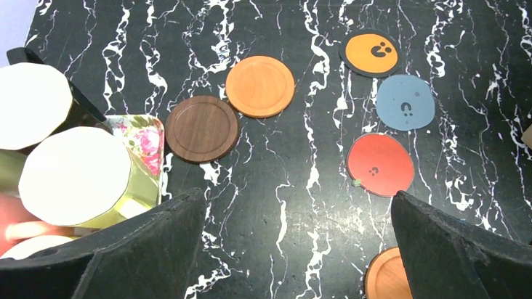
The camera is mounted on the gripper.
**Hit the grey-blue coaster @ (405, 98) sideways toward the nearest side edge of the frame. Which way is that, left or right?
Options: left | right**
right

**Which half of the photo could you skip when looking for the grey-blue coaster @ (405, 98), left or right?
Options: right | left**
left

